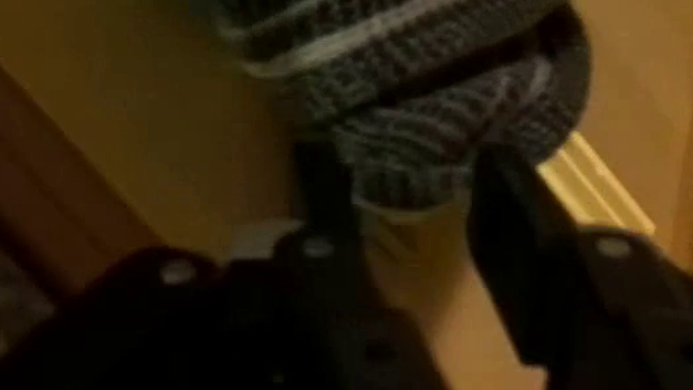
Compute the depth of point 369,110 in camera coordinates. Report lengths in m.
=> 0.167 m.
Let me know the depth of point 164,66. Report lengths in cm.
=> Its depth is about 15.4 cm.
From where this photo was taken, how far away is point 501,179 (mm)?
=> I'd say 162 mm.
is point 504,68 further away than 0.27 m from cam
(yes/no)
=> No
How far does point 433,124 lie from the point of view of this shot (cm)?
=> Around 16.7 cm.
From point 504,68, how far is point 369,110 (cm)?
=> It comes to 2.4 cm.
